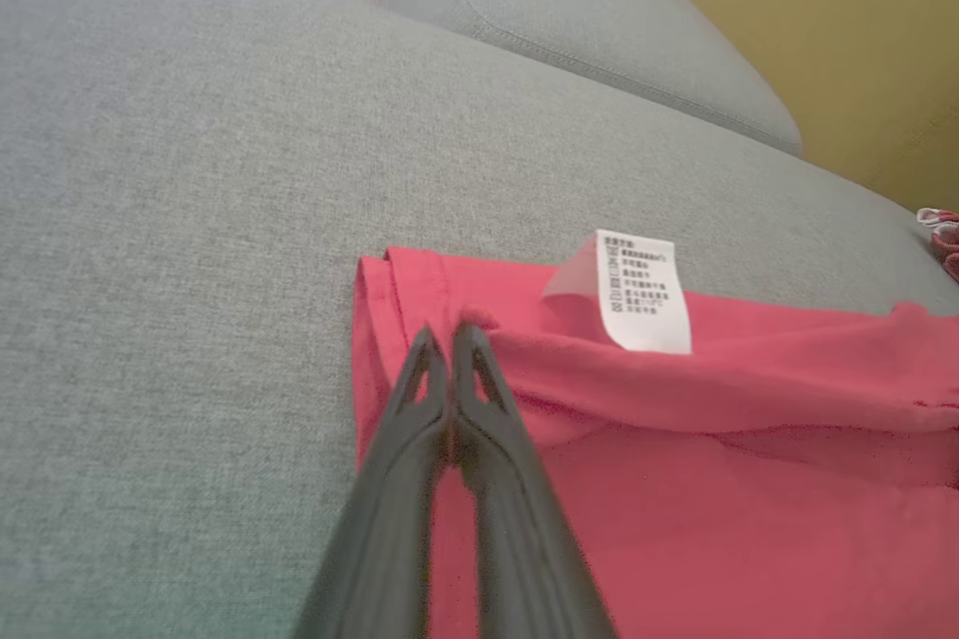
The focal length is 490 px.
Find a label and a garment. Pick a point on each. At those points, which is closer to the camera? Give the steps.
Label: pixel (643, 293), depth ≈ 13.1 cm
Garment: pixel (758, 479), depth ≈ 17.3 cm
Comparison: 13.1 < 17.3
Answer: label
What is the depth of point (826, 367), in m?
0.196
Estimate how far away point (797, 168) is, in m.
0.428
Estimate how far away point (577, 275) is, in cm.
14.1
